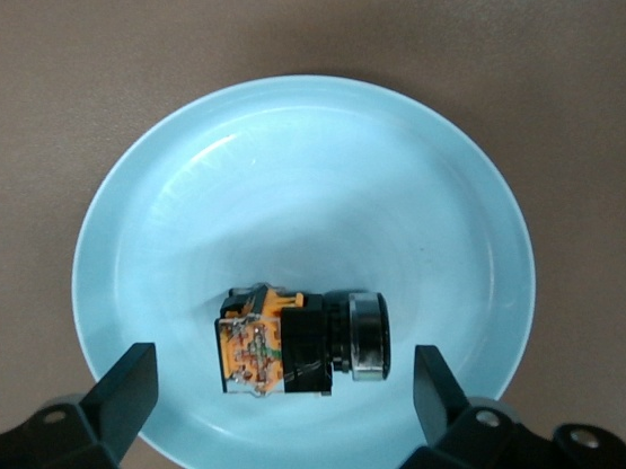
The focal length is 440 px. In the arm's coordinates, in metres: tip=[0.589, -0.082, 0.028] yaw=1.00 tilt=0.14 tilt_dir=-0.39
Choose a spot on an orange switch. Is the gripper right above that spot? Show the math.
Orange switch: pixel (300, 341)
Going straight down, the gripper lands at: (285, 363)
Gap right in the picture ≈ 0.006 m
Gap up in the picture ≈ 0.009 m
Picture right, in the arm's axes = (cos(yaw), sin(yaw)) = (cos(1.00), sin(1.00)) = (0.540, 0.841)
Picture up, in the arm's axes = (-sin(yaw), cos(yaw)) = (-0.841, 0.540)
Move = gap right × picture right + gap up × picture up = 0.006 × (0.540, 0.841) + 0.009 × (-0.841, 0.540) = (-0.004, 0.010) m
New position = tip + move = (0.589, -0.082) + (-0.004, 0.010) = (0.585, -0.072) m
Length of the move = √((-0.004)² + 0.010²) = 0.011 m
Lined up (within 0.02 m)? 0.011 < 0.02, so yes
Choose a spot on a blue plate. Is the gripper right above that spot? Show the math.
Blue plate: pixel (285, 153)
Going straight down, the gripper lands at: (285, 363)
Gap right in the picture ≈ 0.002 m
Gap up in the picture ≈ 0.077 m
Picture right, in the arm's axes = (cos(yaw), sin(yaw)) = (cos(1.00), sin(1.00)) = (0.540, 0.841)
Picture up, in the arm's axes = (-sin(yaw), cos(yaw)) = (-0.841, 0.540)
Move = gap right × picture right + gap up × picture up = 0.002 × (0.540, 0.841) + 0.077 × (-0.841, 0.540) = (-0.064, 0.043) m
New position = tip + move = (0.589, -0.082) + (-0.064, 0.043) = (0.525, -0.039) m
Length of the move = √((-0.064)² + 0.043²) = 0.077 m
Lined up (within 0.02 m)? 0.077 ≥ 0.02, so no
